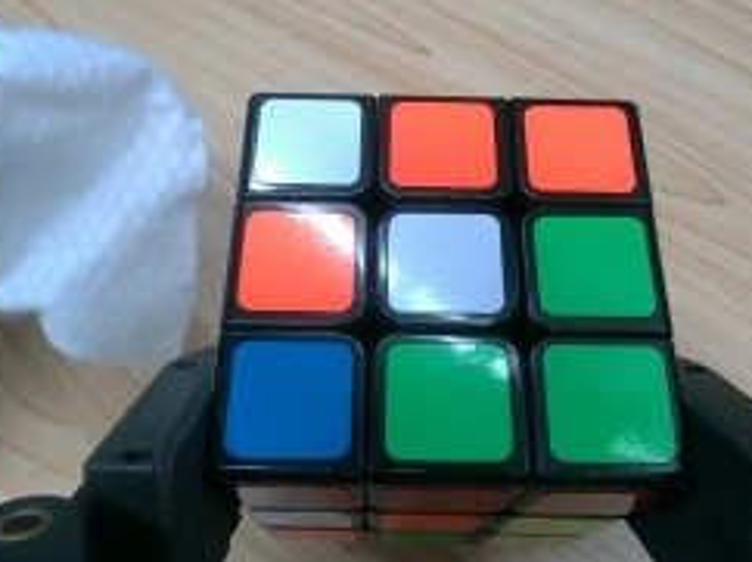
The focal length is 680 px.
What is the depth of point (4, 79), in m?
0.094
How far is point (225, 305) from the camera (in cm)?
7.5
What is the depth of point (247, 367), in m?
0.072
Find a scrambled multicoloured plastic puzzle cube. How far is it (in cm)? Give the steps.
Pixel: (449, 402)
Endpoints: (225, 314), (669, 325)
Size in the image = sqrt((669 - 225)^2 + (325 - 314)^2) = 444 px
Actual size: about 4.9 cm
Distance = focal length * actual size / size in the image = 680 * 4.9 / 444 = 7.5 cm
